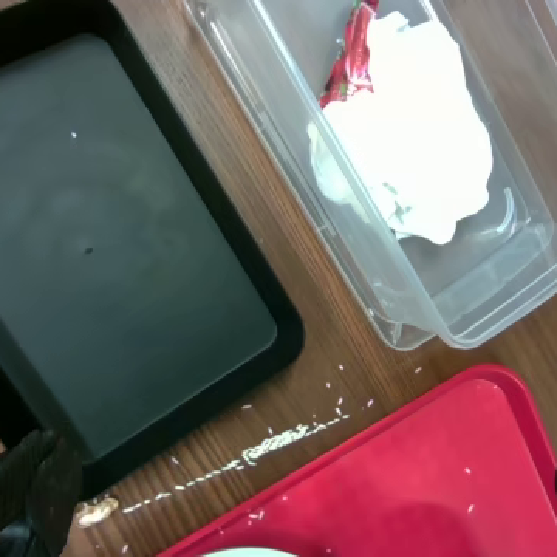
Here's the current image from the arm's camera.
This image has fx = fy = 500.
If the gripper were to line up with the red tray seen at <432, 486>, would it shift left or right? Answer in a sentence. For alignment with the red tray seen at <432, 486>, the direction of travel is right.
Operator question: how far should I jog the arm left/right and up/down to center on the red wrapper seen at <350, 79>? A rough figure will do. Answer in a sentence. In the wrist camera view, aligning the jaws with the red wrapper seen at <350, 79> takes a move of 24 millimetres right and 43 millimetres up.
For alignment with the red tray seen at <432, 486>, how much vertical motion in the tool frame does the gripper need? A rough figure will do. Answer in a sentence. Measured in the wrist cam image, the red tray seen at <432, 486>'s vertical distance from the end effector's aim line is 256 millimetres down.
